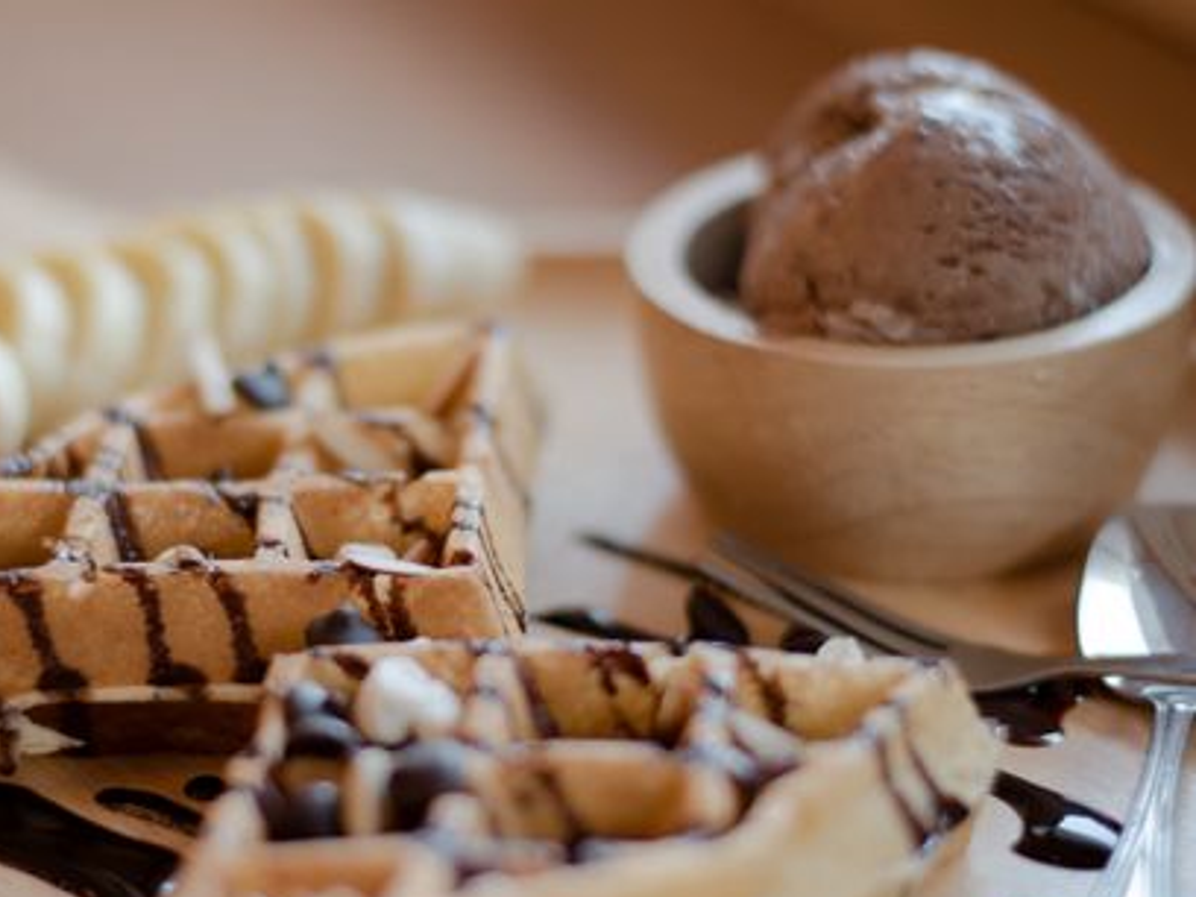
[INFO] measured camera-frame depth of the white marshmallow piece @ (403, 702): 34.7cm
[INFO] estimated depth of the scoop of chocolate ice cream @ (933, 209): 40.0cm
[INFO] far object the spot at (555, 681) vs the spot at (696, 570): The spot at (696, 570)
